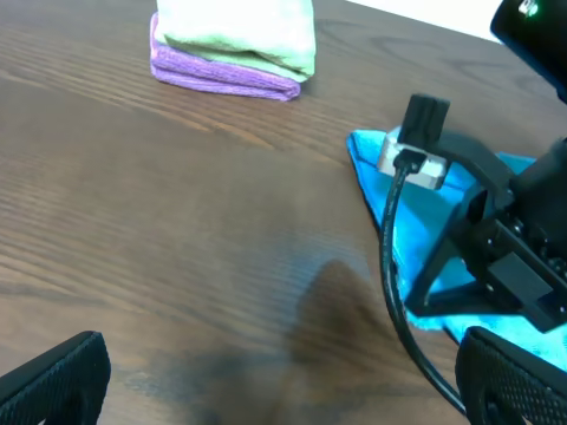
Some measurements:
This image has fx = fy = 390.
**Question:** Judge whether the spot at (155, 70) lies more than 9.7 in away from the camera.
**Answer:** Yep

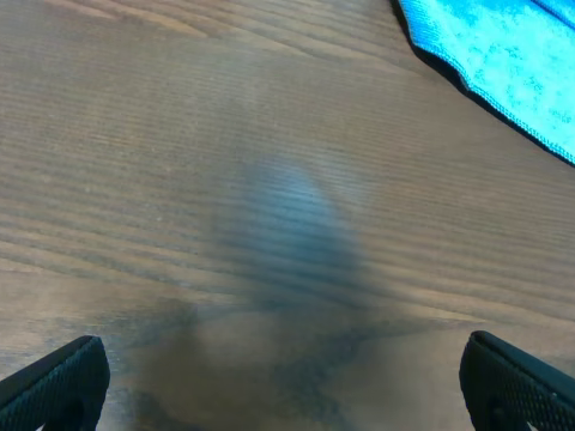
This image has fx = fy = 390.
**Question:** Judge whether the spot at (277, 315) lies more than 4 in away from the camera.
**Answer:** Yep

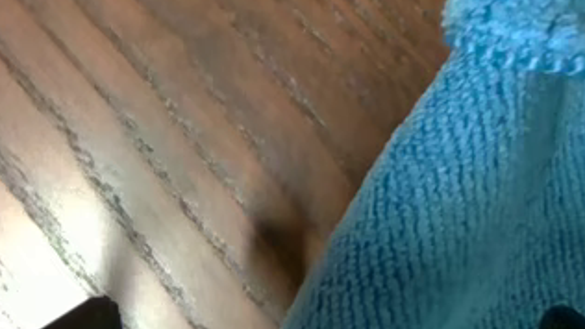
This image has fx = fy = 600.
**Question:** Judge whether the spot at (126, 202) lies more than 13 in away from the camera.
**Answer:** Nope

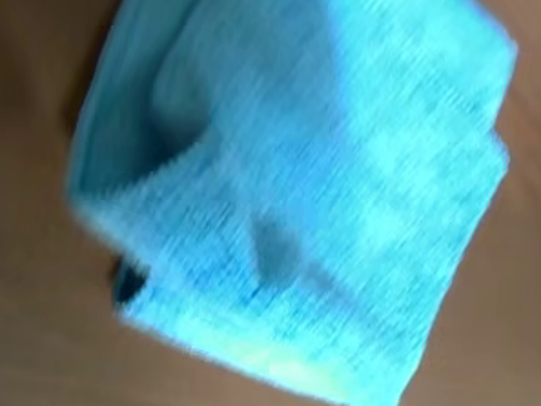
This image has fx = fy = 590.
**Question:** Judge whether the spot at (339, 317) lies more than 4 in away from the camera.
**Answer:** Yep

